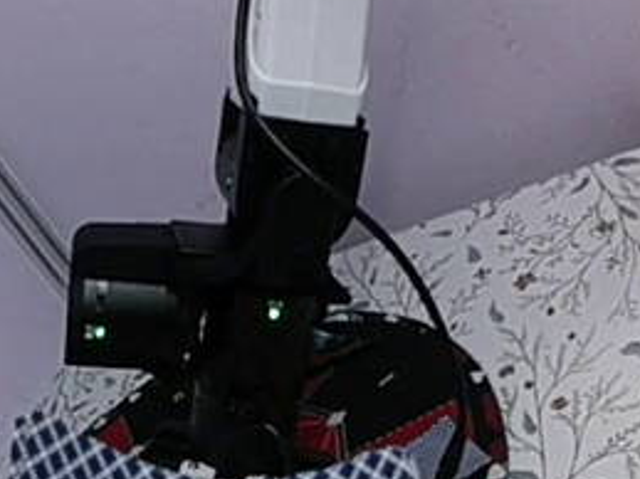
- Give me the range from the camera to pixel (562, 398). A rough figure will do. Say it as you would aloud.
- forty-nine centimetres
- What is the depth value of pixel (21, 403)? A rough figure will do. Say it as you would aloud.
- eighty-seven centimetres
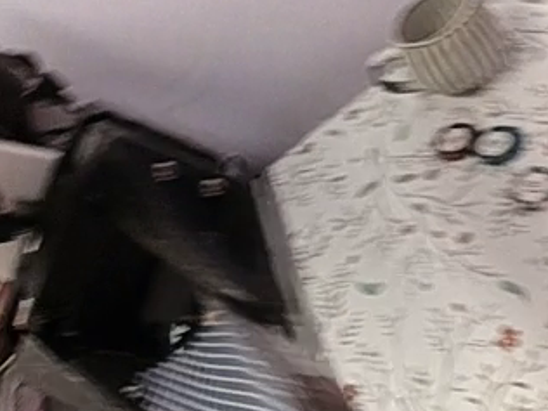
- Give me the range from the camera to pixel (394, 212). A rough figure will do. Say it as you would aloud.
- fifty-one centimetres
- What is the depth value of pixel (420, 241)? A rough figure will do. Say it as you would aloud.
- forty-eight centimetres
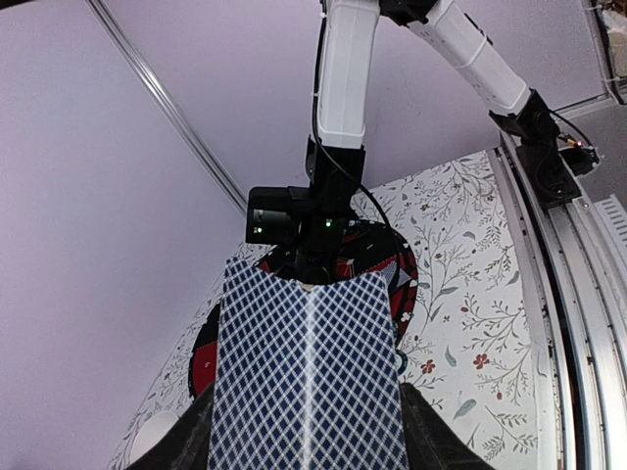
- Give me the range from the camera to pixel (579, 280). A rough figure will do. Say it as you would aloud.
- thirty centimetres
- What is the depth value of pixel (395, 273)? A rough figure will do. Say it as you would aloud.
- forty-nine centimetres
